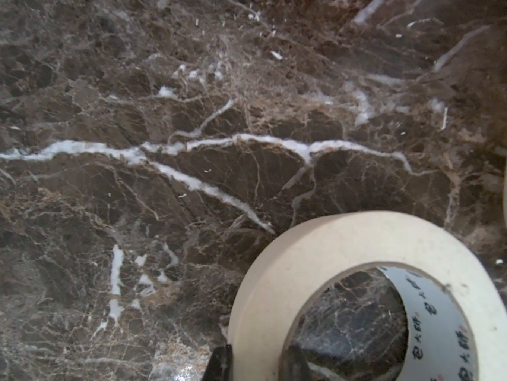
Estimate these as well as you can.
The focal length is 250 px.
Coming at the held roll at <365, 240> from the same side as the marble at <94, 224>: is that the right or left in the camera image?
left
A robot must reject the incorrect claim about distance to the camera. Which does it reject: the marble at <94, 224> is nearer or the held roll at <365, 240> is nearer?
the marble is nearer
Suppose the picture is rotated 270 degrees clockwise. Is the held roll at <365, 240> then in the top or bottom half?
top
